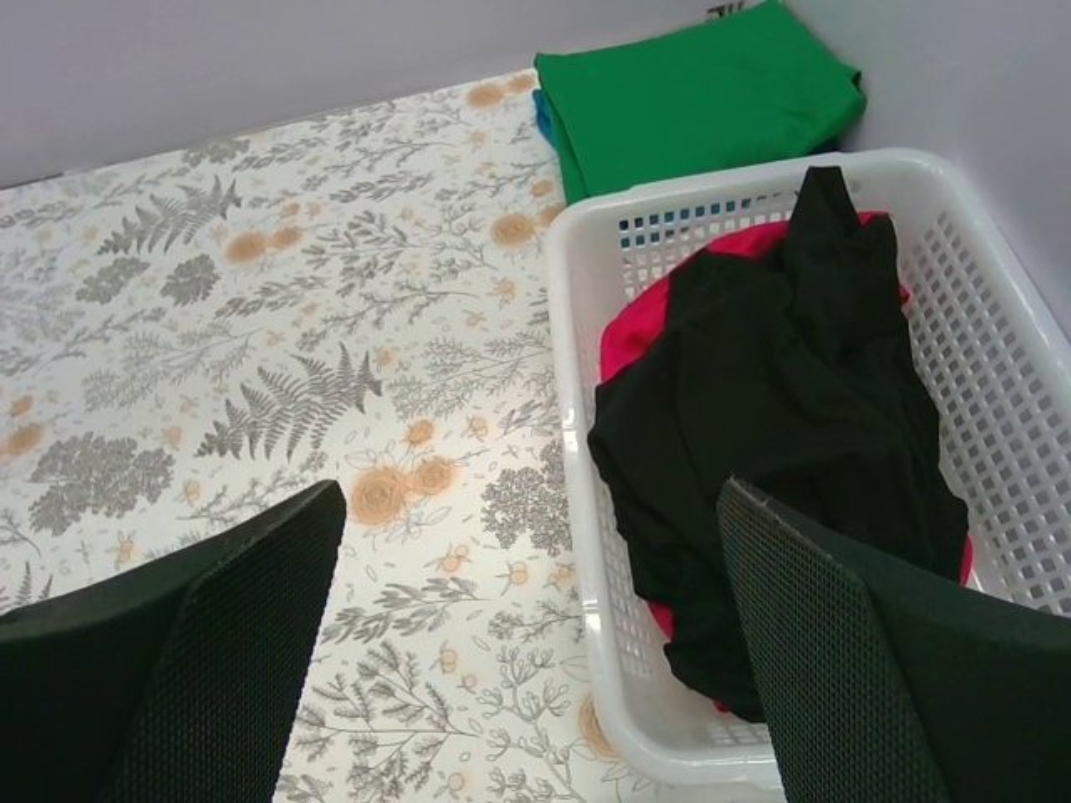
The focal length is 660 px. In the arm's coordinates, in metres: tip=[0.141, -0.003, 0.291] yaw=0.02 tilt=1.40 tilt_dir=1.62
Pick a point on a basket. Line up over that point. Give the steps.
Basket: at (574, 437)
Where the gripper would land: (596, 646)
Gap right in the picture ≈ -0.007 m
Gap up in the picture ≈ 0.110 m
Picture right, in the arm's axes = (cos(yaw), sin(yaw)) = (cos(0.02), sin(0.02)) = (1.000, 0.020)
Picture up, in the arm's axes = (-sin(yaw), cos(yaw)) = (-0.020, 1.000)
Move = gap right · picture right + gap up · picture up = -0.007 · (1.000, 0.020) + 0.110 · (-0.020, 1.000) = (-0.009, 0.110) m
Target = tip + move = (0.141, -0.003) + (-0.009, 0.110) = (0.132, 0.107) m
Length of the move = √((-0.009)² + 0.110²) = 0.110 m
Lined up already (within 0.02 m)? 0.110 ≥ 0.02, so no
